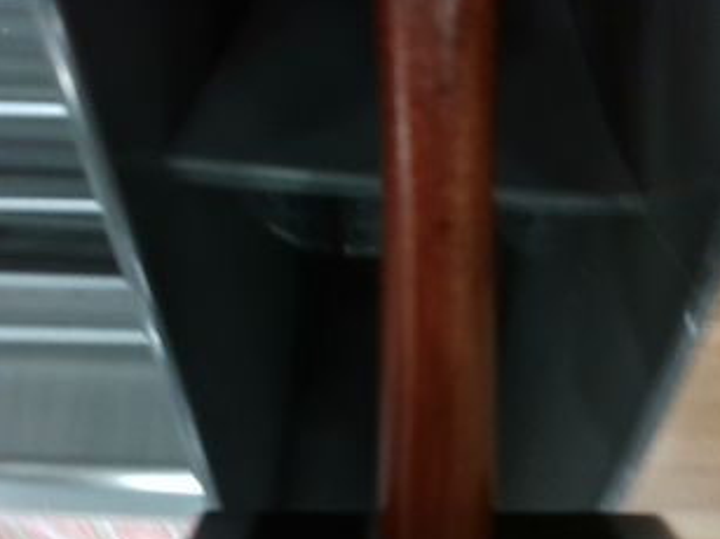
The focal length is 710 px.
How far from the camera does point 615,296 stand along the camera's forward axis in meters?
0.085

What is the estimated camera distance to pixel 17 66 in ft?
0.627

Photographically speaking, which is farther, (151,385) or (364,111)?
(151,385)

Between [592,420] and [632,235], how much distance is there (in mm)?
29

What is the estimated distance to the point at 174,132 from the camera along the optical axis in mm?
77

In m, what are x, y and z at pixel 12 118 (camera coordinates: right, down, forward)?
(-0.097, -0.042, 0.203)

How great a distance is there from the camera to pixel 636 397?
3.17 inches

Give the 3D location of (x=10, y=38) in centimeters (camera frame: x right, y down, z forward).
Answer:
(-9.0, -5.9, 18.6)

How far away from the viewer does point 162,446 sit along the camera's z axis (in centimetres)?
17.1

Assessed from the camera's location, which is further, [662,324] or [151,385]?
[151,385]

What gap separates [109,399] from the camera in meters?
0.181

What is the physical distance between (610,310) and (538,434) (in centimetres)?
3.9

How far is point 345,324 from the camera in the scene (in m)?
0.189

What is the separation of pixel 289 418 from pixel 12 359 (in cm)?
8.0

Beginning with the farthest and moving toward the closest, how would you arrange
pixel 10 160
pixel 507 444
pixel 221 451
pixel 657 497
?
pixel 657 497, pixel 10 160, pixel 507 444, pixel 221 451

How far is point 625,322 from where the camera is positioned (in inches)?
3.24

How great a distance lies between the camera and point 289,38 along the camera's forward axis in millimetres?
89

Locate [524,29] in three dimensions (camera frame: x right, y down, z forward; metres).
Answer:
(0.021, -0.031, 0.093)

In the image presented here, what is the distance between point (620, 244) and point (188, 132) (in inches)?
1.96

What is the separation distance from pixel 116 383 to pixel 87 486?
26 millimetres

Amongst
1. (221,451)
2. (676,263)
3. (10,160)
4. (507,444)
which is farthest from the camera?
(10,160)

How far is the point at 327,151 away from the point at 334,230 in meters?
0.121

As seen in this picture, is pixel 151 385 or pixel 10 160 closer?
pixel 151 385
